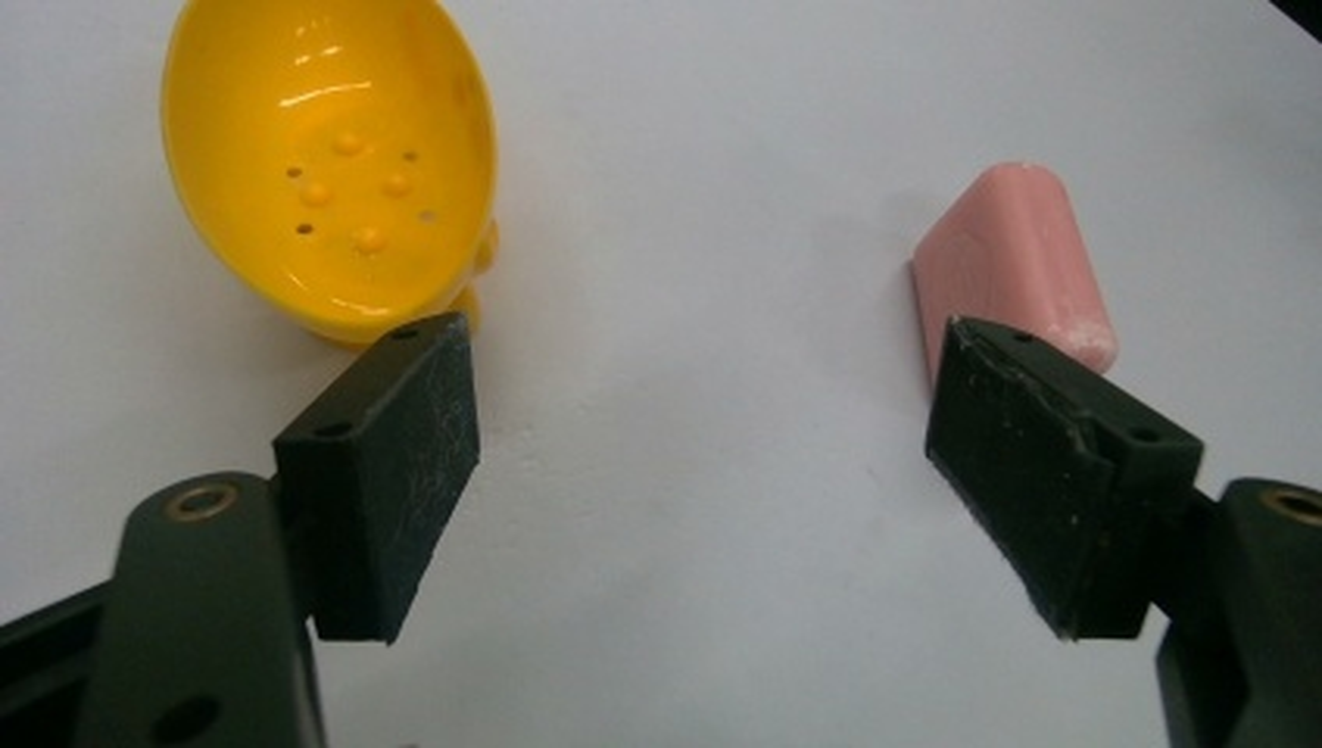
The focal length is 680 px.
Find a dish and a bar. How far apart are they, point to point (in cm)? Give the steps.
Dish: at (335, 154), depth ≈ 19.2 cm
Bar: at (1014, 260), depth ≈ 19.9 cm
Gap in the image plane ≈ 20.0 cm
Depth gap = 19.9 − 19.2 = 0.7 cm
Straight-line distance = √(gap in the image plane² + depth gap²) = √(20.0² + 0.7²) = 20.0 cm
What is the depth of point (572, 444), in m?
0.192
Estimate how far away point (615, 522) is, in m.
0.184
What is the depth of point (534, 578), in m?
0.172
